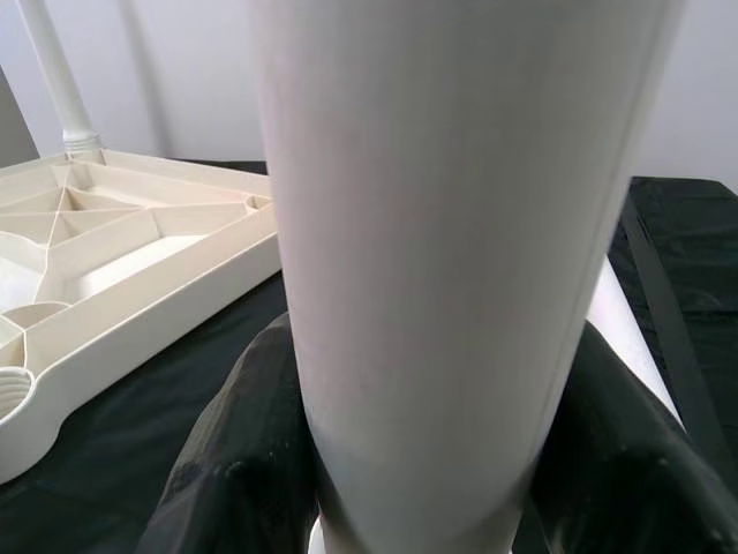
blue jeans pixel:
no blue jeans in this image
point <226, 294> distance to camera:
352 millimetres
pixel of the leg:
<451, 231>
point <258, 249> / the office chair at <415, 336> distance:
not in frame
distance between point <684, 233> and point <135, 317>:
464 millimetres
